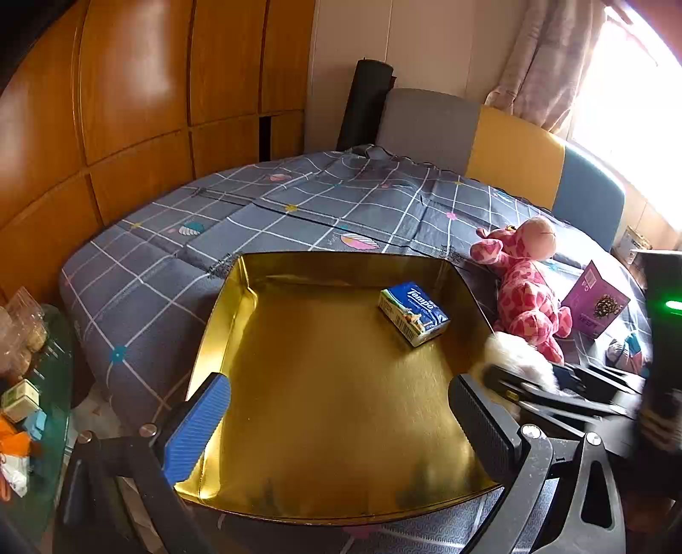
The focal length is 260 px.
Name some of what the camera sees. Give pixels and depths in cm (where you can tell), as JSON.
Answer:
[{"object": "pink spotted plush giraffe", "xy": [527, 290], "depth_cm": 25.4}, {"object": "padded headboard", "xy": [512, 154], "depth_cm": 70.9}, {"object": "gold-lined tray", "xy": [324, 482], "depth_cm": 17.3}, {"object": "purple box", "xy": [595, 305]}, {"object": "blue Tempo tissue pack", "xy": [414, 312], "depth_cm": 27.8}]

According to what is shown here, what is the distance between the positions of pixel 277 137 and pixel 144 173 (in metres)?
0.693

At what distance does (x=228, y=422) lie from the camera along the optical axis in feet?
0.663

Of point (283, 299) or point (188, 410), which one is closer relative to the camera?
point (188, 410)

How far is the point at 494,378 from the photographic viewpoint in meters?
0.153

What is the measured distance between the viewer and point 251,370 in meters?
0.247

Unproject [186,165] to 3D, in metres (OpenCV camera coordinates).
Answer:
(-0.528, -0.457, 0.714)

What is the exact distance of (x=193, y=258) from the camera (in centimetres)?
37.4

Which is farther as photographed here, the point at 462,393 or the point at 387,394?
the point at 387,394

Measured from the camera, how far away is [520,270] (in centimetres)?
29.3

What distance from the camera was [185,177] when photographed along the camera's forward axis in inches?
28.90

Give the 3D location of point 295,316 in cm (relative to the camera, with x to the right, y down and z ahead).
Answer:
(-5.1, 2.2, 30.4)

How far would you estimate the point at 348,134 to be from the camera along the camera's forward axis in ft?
3.290

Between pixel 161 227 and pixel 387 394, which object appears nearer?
pixel 387 394

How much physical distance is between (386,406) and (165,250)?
1.408 feet

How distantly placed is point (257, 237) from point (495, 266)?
392mm

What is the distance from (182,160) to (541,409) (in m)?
1.016

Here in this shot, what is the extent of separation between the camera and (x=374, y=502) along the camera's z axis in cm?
16.1
